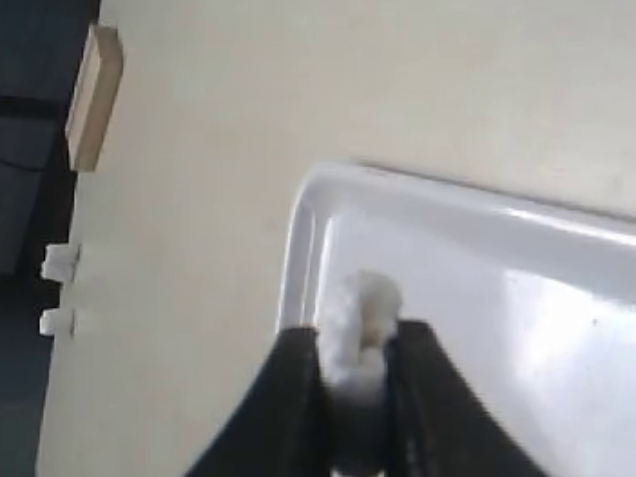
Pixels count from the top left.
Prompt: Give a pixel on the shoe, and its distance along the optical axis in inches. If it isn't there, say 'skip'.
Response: skip

Prompt: Where in the image do you see a small wooden block, and how far from the camera (in inches)? If it isn't there, say 'skip'.
Response: column 93, row 93, 28.0 in

